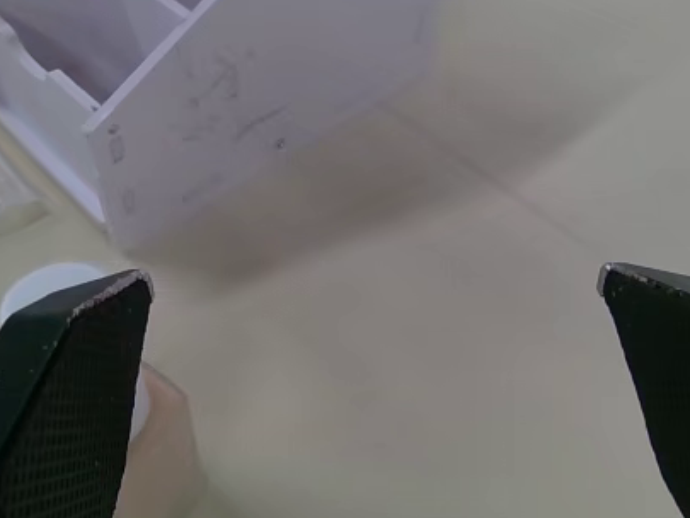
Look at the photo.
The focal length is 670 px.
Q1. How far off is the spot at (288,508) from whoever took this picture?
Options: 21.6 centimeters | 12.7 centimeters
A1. 21.6 centimeters

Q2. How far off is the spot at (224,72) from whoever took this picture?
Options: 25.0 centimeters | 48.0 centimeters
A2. 25.0 centimeters

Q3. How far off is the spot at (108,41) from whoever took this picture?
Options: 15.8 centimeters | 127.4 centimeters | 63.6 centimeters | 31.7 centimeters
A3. 31.7 centimeters

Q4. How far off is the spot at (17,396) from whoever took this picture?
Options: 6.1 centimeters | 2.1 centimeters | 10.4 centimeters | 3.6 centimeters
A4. 6.1 centimeters

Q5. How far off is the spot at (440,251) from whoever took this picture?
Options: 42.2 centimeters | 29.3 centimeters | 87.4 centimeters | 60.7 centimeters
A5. 29.3 centimeters

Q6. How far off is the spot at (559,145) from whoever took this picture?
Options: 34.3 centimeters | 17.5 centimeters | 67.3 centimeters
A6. 34.3 centimeters

